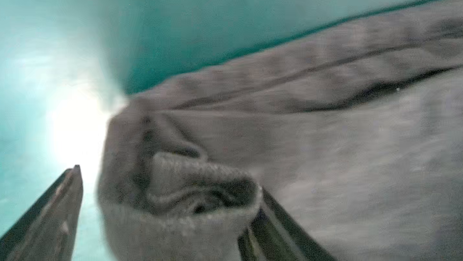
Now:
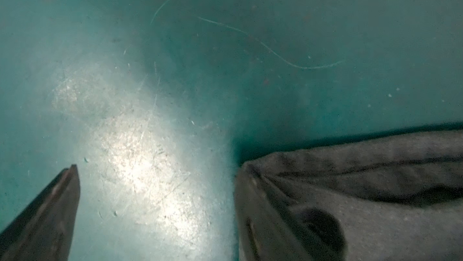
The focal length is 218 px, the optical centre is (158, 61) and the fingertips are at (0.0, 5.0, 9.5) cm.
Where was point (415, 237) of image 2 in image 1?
[342, 152]
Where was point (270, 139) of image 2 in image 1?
[178, 60]
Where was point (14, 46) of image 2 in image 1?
out of view
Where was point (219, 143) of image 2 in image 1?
[113, 81]
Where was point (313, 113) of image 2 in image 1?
[234, 12]
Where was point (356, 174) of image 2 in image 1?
[277, 86]
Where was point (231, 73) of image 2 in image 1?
out of view
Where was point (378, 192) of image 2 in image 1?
[302, 104]
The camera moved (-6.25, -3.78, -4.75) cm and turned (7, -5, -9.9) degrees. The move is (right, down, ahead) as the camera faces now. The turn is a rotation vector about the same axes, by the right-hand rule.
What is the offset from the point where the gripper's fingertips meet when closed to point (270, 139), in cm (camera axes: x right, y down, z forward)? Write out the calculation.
In image 1: (178, 60)
Lens distortion: small
Corrected for the turn = (178, 60) rotated by (-7, 5, 9.9) degrees = (195, 92)
Shift in x = 195 - 270 = -75 px
Pixels from centre = 195 - 158 = 37 px
Depth = (focal length * move right - pixels from centre * move ahead) / shift = (218 * (-6.25) - 37 * (-4.75)) / (-75) = (-1362.5 - (-175.75)) / (-75) = -1186.75 / (-75) = 15.8 cm
Right of the camera ~ 8.1 cm
Down from the camera ~ 5.2 cm
From the fingertips = (right, down, depth) - fingertips = (8.1, 5.2, 15.8) - (0.0, 5.0, 9.5) = (8.1, 0.2, 6.3) cm
Between the fingers? no
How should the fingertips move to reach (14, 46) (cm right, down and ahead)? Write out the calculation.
In image 1: out of view, so can't triangulate
Estimated depth ~ 17.5 cm
Right of the camera = (x - centre x) * depth / focal length = (14 - 158) * 17.5 / 218 = -11.6 cm
Down from the camera = (y - centre y) * depth / focal length = (46 - 61) * 17.5 / 218 = -1.2 cm
From the fingertips = (right, down, depth) - fingertips = (-11.6, -1.2, 17.5) - (0.0, 5.0, 9.5) = (-11.6, -6.2, 8.0) cm
Between the fingers? no
